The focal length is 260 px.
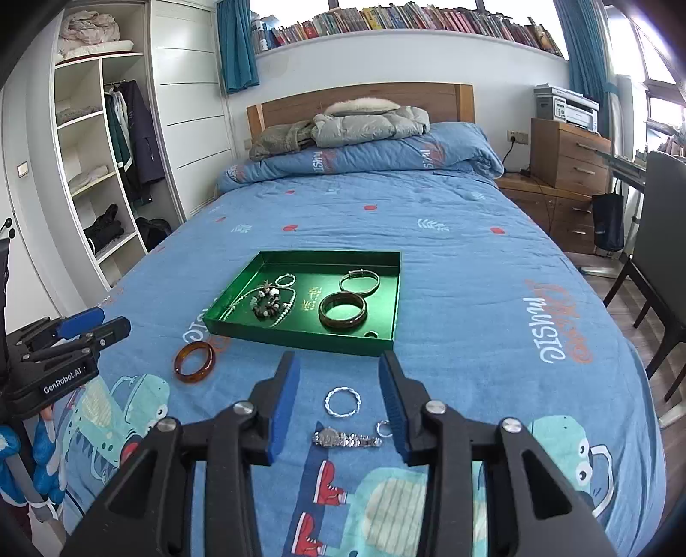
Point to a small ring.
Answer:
(371,334)

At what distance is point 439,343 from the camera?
33.6 cm

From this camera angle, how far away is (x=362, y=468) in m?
0.218

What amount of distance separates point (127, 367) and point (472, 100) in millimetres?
2001

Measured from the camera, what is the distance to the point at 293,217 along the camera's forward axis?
0.798 metres

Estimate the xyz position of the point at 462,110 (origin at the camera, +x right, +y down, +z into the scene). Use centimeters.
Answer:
(78.1, -112.9, 125.5)

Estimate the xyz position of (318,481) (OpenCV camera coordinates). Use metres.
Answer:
(-0.021, 0.194, 0.212)

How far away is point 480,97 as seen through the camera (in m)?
1.208

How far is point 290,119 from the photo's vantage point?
1.548 m

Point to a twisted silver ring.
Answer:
(341, 402)

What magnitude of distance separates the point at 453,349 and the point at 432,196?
67.5 cm

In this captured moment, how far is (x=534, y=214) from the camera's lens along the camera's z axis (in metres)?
1.218

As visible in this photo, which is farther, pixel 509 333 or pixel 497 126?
pixel 497 126

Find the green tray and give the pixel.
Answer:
(299, 334)

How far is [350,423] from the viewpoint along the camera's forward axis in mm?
263

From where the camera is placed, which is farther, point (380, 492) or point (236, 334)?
point (236, 334)

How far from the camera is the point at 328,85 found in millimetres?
1392

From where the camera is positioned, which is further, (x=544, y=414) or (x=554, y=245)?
(x=554, y=245)

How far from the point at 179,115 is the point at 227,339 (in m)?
1.651

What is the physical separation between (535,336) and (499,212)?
0.555m
